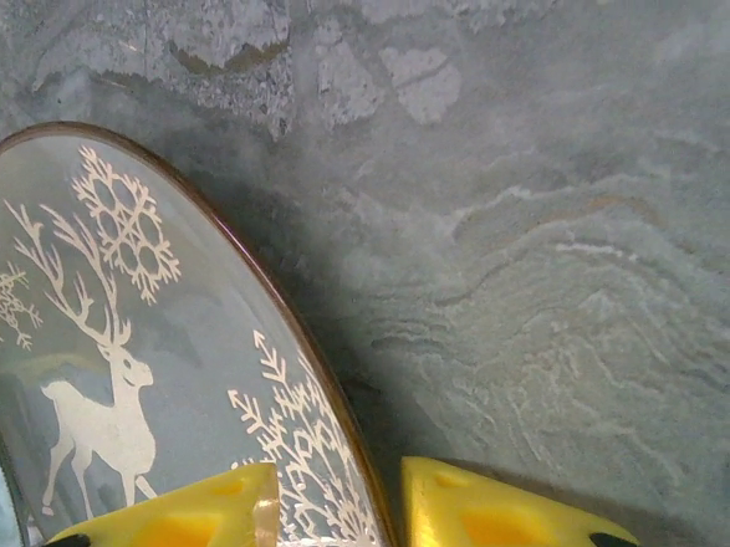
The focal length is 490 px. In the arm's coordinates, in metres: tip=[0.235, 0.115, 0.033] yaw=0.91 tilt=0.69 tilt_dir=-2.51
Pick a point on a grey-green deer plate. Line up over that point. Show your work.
Grey-green deer plate: pixel (148, 363)
Where the gripper would land: (347, 475)
Offset right in the picture ≈ -0.080 m
Offset up in the picture ≈ 0.001 m
Picture right, in the arm's axes = (cos(yaw), sin(yaw)) = (cos(0.91), sin(0.91)) = (0.614, 0.790)
Picture up, in the arm's axes = (-sin(yaw), cos(yaw)) = (-0.790, 0.614)
Move = offset right × picture right + offset up × picture up = -0.080 × (0.614, 0.790) + 0.001 × (-0.790, 0.614) = (-0.050, -0.063) m
Goal = tip + move = (0.235, 0.115) + (-0.050, -0.063) = (0.185, 0.052) m
Distance to move = √((-0.050)² + (-0.063)²) = 0.080 m
Already lined up (within 0.02 m)? 0.080 ≥ 0.02, so no
